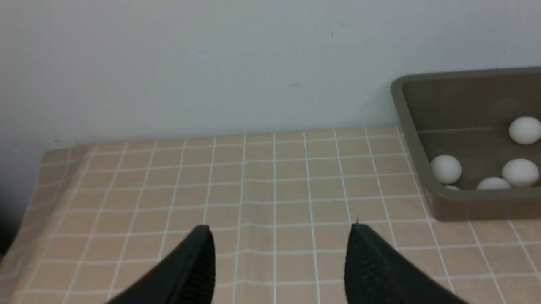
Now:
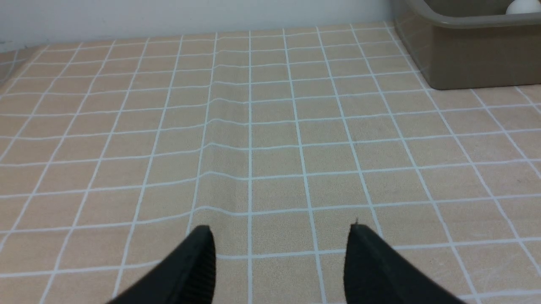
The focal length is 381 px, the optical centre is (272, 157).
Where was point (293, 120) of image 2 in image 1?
[312, 251]
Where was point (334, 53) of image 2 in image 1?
[349, 168]
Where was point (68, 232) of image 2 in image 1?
out of view
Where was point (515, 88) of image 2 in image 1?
[508, 222]
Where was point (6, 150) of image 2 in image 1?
[77, 278]
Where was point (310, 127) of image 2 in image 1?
[327, 261]
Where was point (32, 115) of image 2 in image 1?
[94, 236]
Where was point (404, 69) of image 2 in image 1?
[411, 191]
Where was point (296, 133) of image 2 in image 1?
[315, 268]
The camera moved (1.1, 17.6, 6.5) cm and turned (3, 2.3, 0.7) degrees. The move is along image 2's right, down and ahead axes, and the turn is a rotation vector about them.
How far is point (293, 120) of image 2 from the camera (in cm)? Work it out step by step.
In image 1: (312, 251)
Lens distortion: small
Corrected for the turn = (312, 251) rotated by (-3, -2.3, -0.7) degrees = (298, 272)
Shift in y = 272 - 120 = 152 px
Pixels from centre = 272 - 157 = 115 px
Depth = (focal length · move down - pixels from centre · move ahead) / shift = (381 · 17.6 - 115 · 6.5) / 152 = (6705.6 - 747.5) / 152 = 5958.1 / 152 = 39.2 cm
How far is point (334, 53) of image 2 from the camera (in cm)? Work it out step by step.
In image 1: (349, 168)
Lens distortion: small
Corrected for the turn = (349, 168) rotated by (-3, -2.3, -0.7) degrees = (334, 187)
Shift in y = 187 - 53 = 134 px
Pixels from centre = 187 - 157 = 30 px
Depth = (focal length · move down - pixels from centre · move ahead) / shift = (381 · 17.6 - 30 · 6.5) / 134 = (6705.6 - 195) / 134 = 6510.6 / 134 = 48.6 cm
